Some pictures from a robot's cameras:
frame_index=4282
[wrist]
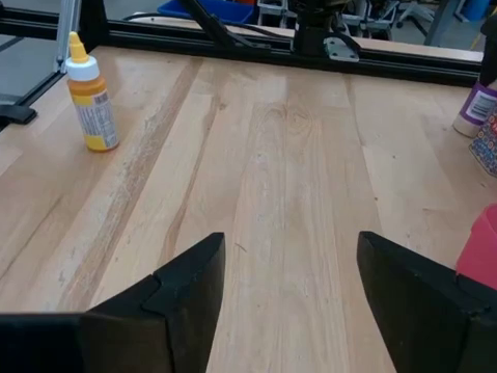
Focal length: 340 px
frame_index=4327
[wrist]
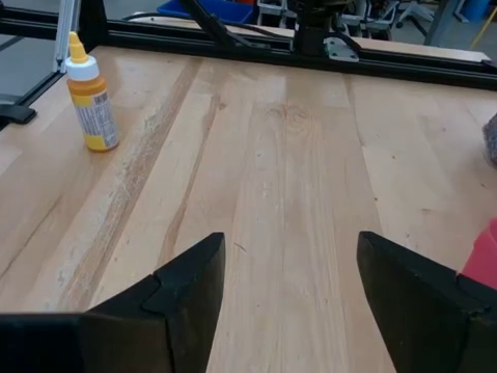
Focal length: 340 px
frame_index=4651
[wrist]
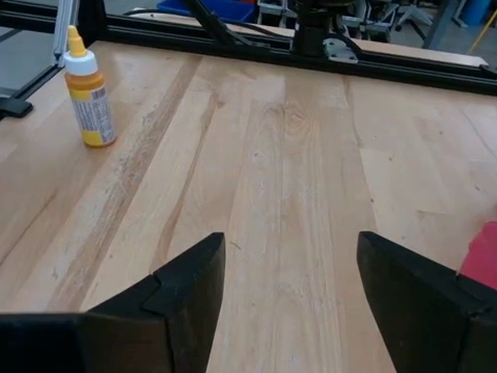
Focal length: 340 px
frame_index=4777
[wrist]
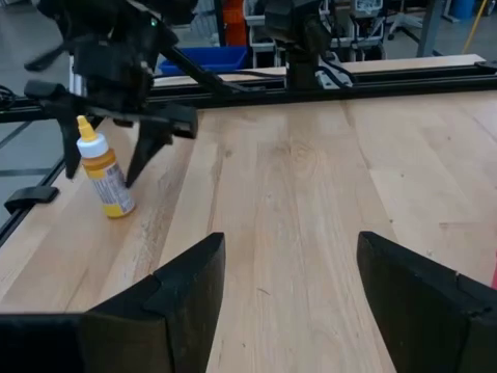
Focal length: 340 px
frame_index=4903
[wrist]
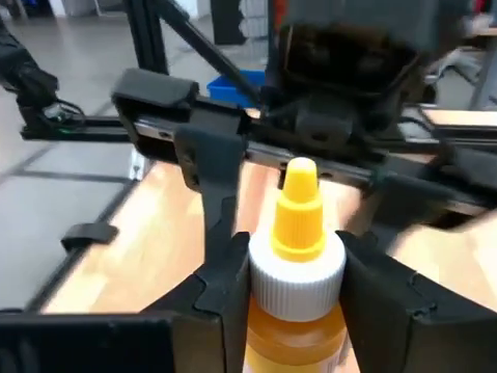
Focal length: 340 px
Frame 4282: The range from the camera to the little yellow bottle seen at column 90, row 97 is 33 centimeters.
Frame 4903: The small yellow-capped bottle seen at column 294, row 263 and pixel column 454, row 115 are 63 centimeters apart.
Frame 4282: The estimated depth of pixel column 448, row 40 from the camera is 313 centimeters.
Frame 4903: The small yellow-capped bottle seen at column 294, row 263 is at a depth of 8 centimeters.
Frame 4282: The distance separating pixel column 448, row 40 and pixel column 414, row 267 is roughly 385 centimeters.
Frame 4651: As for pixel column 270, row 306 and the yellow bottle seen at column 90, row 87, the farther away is the yellow bottle seen at column 90, row 87.
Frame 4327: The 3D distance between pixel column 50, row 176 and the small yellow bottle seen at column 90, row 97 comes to 9 centimeters.
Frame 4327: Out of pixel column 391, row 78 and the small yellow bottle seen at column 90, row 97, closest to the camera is the small yellow bottle seen at column 90, row 97.
